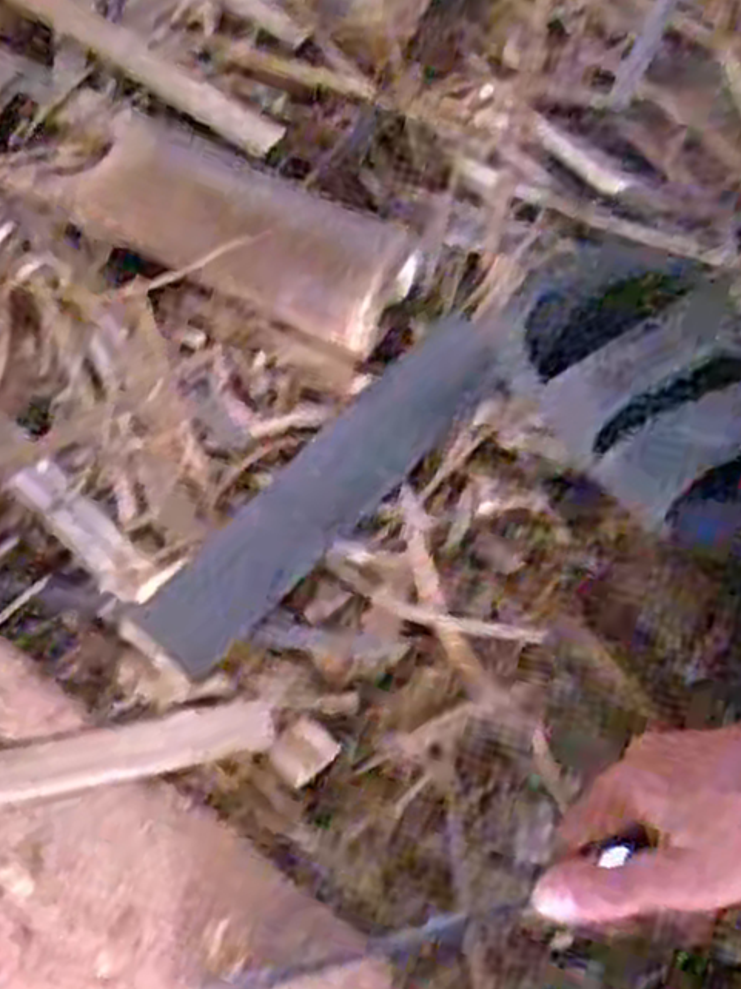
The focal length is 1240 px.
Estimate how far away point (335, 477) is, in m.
0.603
